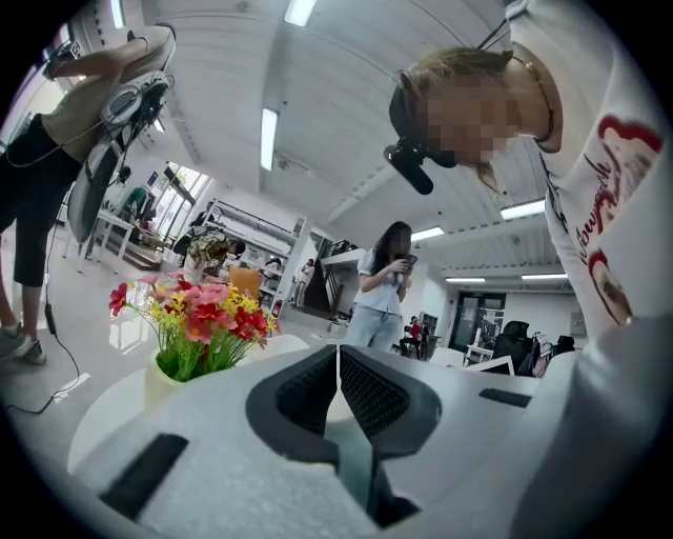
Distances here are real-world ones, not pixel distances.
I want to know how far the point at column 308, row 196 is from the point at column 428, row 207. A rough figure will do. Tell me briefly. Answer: Around 2.6 meters.
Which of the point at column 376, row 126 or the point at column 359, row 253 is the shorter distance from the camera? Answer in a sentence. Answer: The point at column 376, row 126 is in front.
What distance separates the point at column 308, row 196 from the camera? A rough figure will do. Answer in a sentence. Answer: The depth is 3.5 meters.
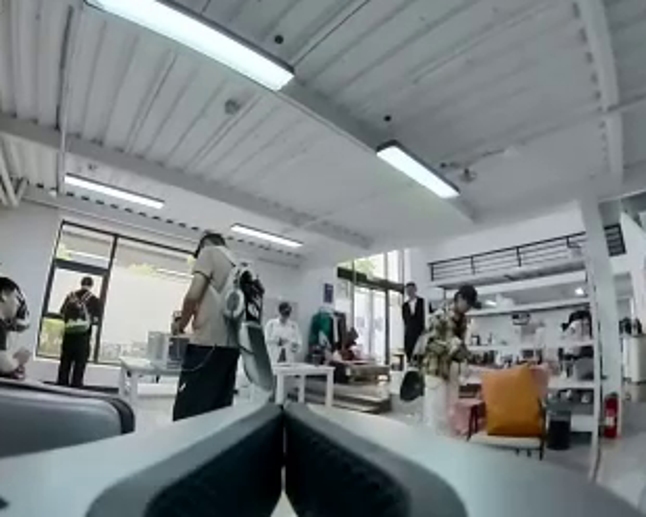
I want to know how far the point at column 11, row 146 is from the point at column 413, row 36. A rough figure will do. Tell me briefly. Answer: Around 4.6 meters.
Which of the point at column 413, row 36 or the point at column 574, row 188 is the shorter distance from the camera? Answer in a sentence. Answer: The point at column 413, row 36 is in front.
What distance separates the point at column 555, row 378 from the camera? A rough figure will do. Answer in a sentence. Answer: The depth is 3.1 meters.
